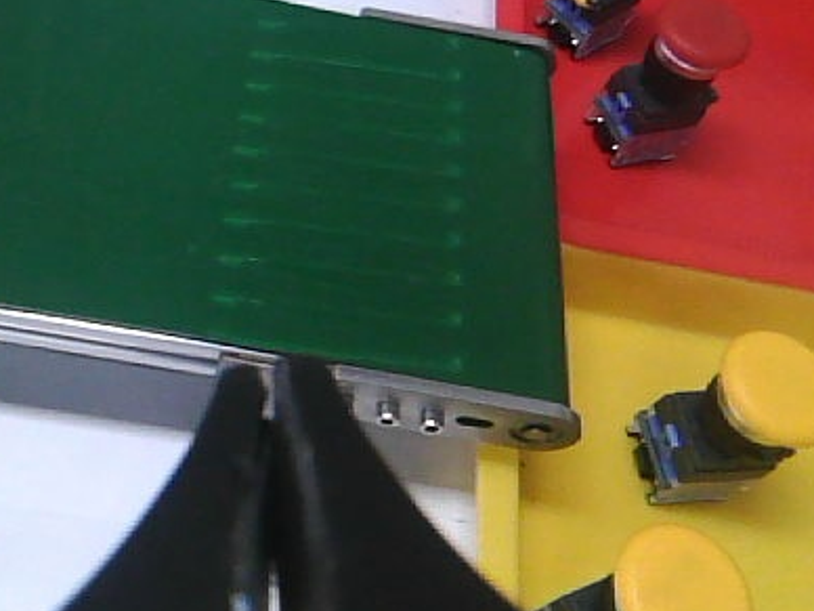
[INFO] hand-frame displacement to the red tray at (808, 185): 237 mm to the right; 104 mm down; 338 mm forward
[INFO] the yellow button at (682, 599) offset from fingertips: 108 mm to the right; 139 mm down; 125 mm forward
